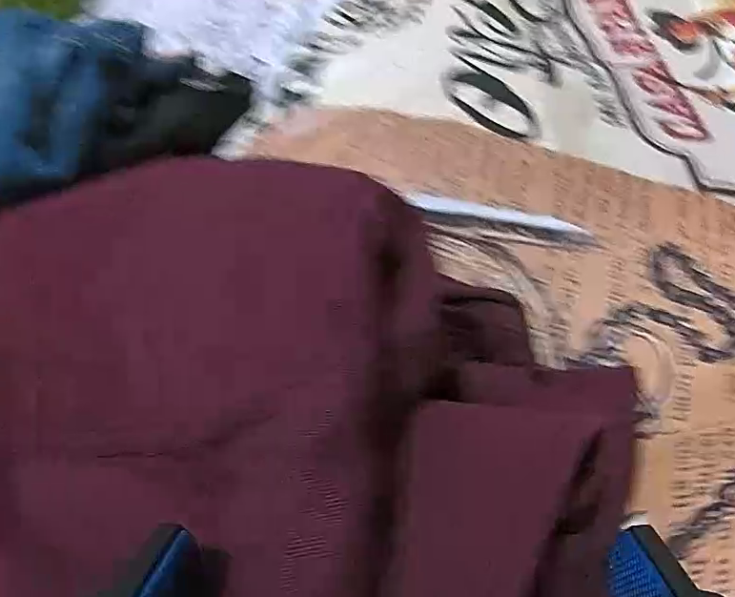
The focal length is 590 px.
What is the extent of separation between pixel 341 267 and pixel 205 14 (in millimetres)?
473

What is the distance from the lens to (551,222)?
0.272 metres

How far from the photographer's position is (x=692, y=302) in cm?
23.4

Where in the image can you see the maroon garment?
[247, 418]

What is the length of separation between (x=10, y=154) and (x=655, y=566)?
30.2cm

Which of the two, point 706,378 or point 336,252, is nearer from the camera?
point 336,252

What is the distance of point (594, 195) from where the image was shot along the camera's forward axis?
280 millimetres

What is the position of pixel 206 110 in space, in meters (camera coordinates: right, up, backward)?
(-0.101, 0.120, -0.347)

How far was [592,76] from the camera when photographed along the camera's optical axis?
0.341 meters

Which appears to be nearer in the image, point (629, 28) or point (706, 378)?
point (706, 378)

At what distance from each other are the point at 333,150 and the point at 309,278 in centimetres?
18.6

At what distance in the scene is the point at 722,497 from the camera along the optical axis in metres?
0.152

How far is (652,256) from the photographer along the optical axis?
25.6cm

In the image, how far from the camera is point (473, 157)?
292 millimetres

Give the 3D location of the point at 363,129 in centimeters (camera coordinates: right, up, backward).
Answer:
(-0.3, 9.2, -30.9)

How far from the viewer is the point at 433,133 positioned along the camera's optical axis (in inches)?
11.86

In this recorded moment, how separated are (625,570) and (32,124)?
31.5cm

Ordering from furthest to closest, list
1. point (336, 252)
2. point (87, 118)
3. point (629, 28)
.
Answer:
1. point (629, 28)
2. point (87, 118)
3. point (336, 252)
